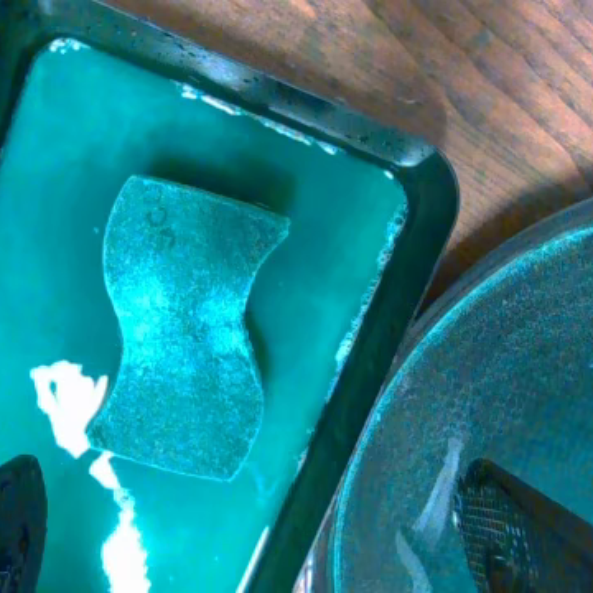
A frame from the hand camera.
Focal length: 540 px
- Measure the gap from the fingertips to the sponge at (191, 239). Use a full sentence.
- Right now, the sponge at (191, 239) is 5.2 inches from the gripper tips.
